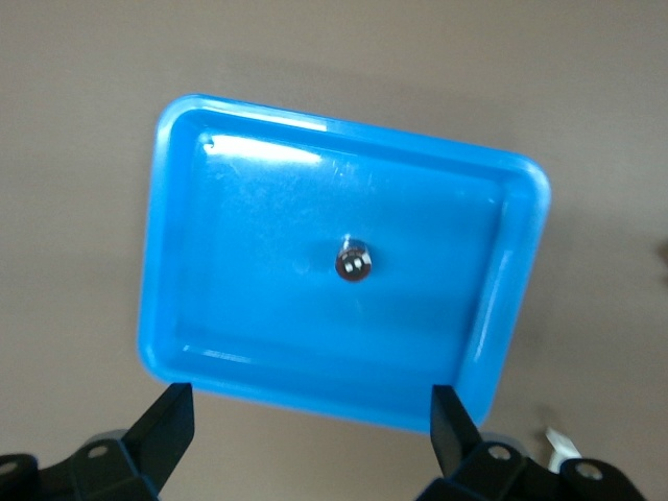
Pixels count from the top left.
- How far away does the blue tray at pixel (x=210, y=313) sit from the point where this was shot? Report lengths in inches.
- 15.7in.
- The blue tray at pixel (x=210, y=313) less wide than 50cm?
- Yes.
